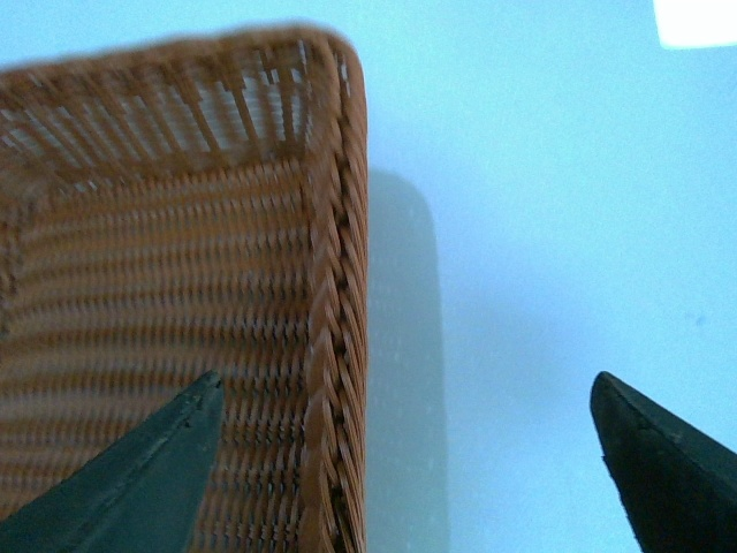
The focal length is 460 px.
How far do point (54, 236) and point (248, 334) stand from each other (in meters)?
0.138

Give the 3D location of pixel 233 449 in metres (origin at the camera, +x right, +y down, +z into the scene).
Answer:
(-0.060, 0.075, 0.203)

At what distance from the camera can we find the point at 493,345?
8.36 inches

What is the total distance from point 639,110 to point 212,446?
0.266 metres

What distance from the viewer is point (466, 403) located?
20.5cm

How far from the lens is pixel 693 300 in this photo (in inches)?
8.14

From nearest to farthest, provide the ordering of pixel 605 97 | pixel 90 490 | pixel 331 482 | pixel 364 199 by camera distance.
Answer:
pixel 90 490 → pixel 331 482 → pixel 364 199 → pixel 605 97

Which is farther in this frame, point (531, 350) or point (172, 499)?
point (531, 350)

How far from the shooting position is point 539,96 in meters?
0.257

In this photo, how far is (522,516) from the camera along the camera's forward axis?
0.611ft

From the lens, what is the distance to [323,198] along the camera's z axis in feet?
0.575

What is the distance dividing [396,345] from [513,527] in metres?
0.090

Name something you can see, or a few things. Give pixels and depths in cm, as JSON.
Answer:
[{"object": "brown basket", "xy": [334, 345], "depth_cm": 15.3}]

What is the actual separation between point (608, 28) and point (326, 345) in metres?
0.257

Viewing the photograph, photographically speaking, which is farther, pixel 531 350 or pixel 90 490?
pixel 531 350

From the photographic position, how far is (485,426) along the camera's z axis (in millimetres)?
201

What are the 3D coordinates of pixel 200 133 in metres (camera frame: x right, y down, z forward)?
(-0.088, -0.078, 0.240)

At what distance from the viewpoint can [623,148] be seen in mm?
238
